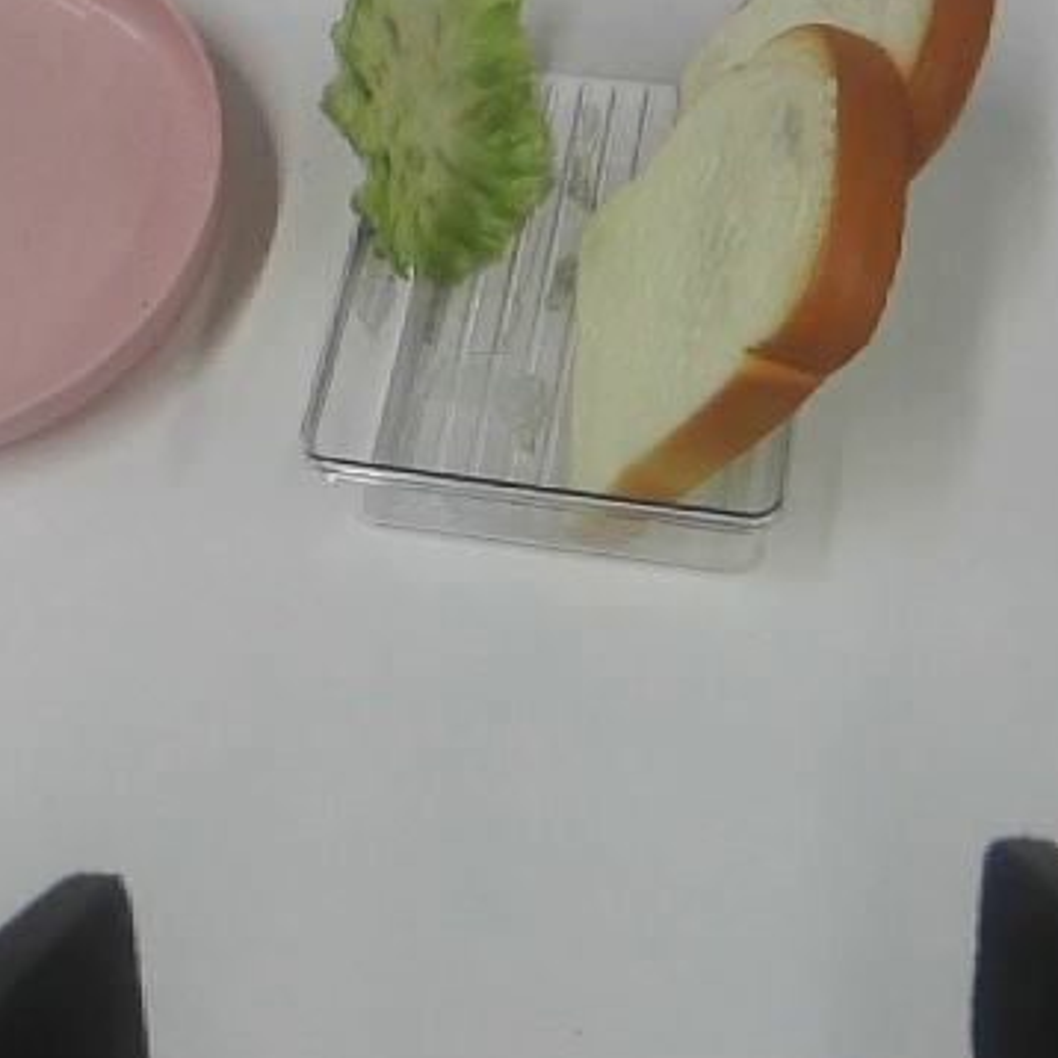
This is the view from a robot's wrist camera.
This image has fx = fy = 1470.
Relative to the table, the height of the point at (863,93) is 0.120 m.
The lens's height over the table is 0.397 m.
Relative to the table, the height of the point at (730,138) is 0.087 m.
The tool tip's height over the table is 0.274 m.
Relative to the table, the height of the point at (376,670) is 0.000 m.
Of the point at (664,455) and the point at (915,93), the point at (915,93) is higher.
